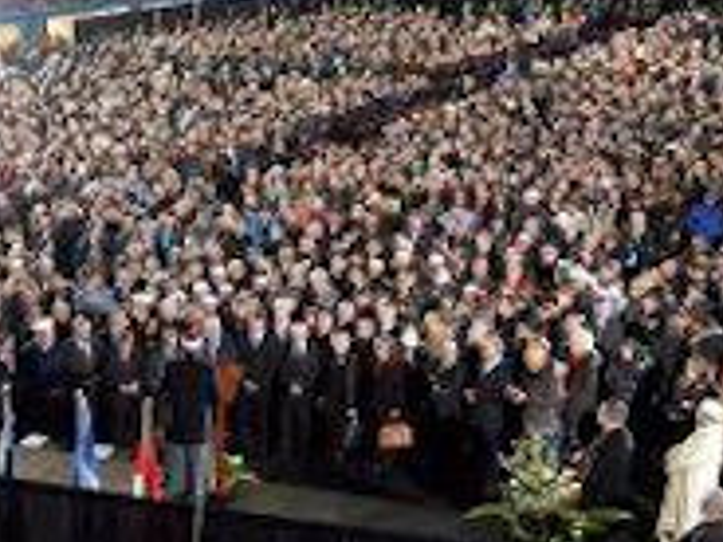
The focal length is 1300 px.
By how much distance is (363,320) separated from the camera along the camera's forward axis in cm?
1267

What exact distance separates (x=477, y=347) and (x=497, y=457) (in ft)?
3.34

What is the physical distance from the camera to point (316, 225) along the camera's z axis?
51.6ft

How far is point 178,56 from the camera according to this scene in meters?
28.9

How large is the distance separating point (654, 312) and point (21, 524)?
7.58m

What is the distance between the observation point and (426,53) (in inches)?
1180

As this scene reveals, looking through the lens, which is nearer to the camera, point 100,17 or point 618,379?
point 618,379

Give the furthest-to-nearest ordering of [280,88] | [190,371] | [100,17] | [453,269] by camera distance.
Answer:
[100,17], [280,88], [453,269], [190,371]

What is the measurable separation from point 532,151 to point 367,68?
9268mm

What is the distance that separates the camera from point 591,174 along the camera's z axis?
1848 cm

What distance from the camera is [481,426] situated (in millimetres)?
11839

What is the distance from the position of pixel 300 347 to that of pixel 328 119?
11.3 m

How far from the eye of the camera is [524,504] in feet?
32.8

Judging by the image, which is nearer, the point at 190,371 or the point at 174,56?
the point at 190,371

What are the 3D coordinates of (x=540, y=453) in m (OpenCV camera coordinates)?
(1.39, 1.46, 10.64)

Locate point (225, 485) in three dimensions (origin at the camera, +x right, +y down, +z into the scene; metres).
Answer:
(-1.27, 1.99, 11.96)

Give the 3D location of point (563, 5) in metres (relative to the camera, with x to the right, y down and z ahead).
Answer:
(5.70, -7.68, 39.38)

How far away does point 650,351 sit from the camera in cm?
1303

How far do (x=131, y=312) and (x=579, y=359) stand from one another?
171 inches

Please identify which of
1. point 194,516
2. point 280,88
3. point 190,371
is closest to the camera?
point 194,516

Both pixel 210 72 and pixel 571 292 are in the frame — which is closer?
pixel 571 292

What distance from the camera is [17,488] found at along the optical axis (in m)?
7.84

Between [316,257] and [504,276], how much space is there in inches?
84.5
